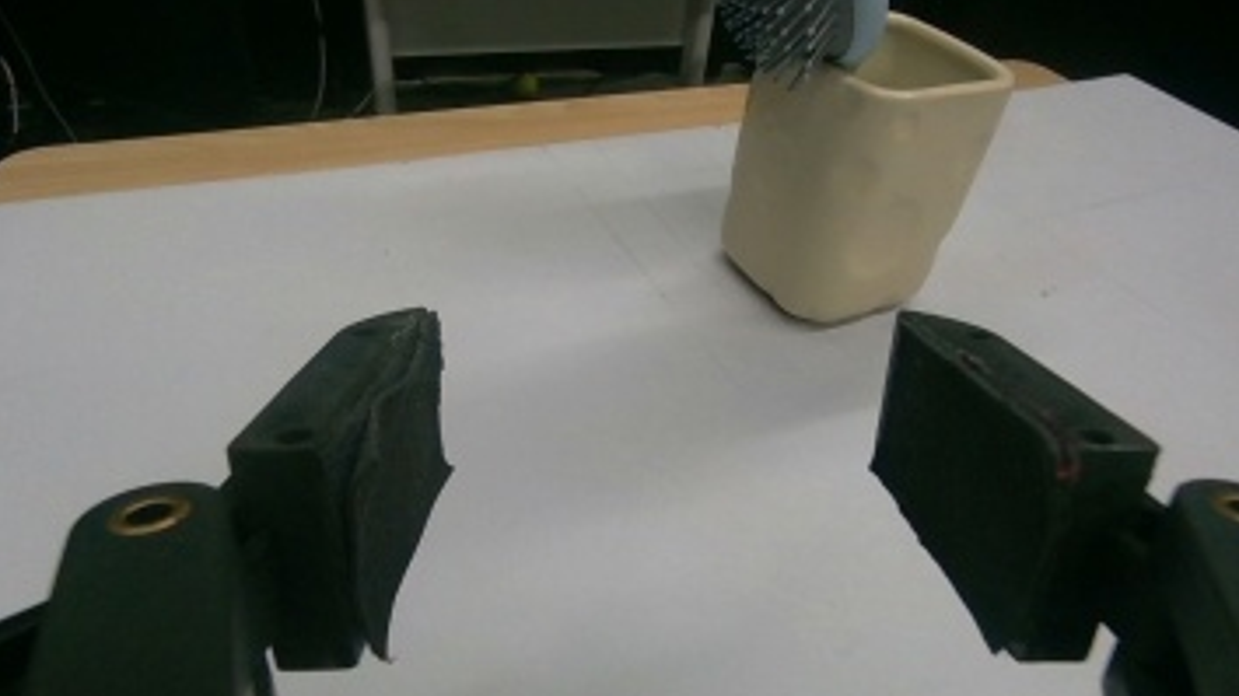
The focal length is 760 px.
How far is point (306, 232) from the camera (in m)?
0.36
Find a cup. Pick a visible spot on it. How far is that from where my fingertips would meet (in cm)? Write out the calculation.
Where the fingertips would meet: pixel (657, 380), depth ~ 10.8 cm
Cup: pixel (862, 141), depth ~ 27.7 cm
Forward = object depth - fingertip depth = 27.7 - 10.8 = 16.9 cm
Right of the fingertips ~ 8.2 cm
Down from the fingertips ~ -9.5 cm
Distance = sqrt(forward**2 + right**2 + down**2) = sqrt(16.9**2 + 8.2**2 + (-9.5)**2) = 21.0 cm
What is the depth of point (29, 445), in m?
0.25
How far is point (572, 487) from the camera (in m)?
0.26
